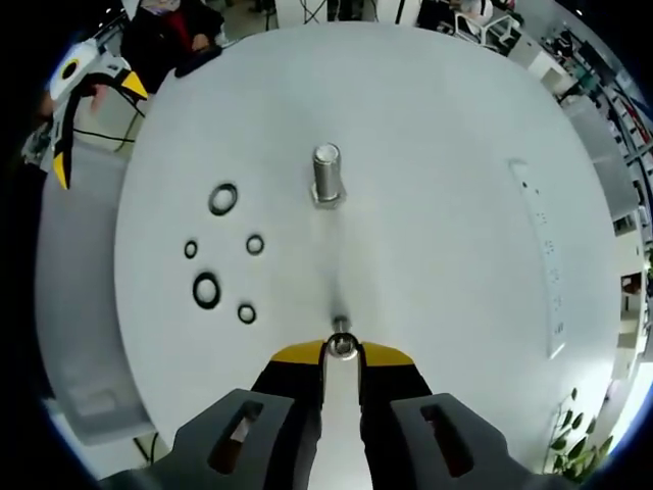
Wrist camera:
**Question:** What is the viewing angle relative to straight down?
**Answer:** 12 degrees

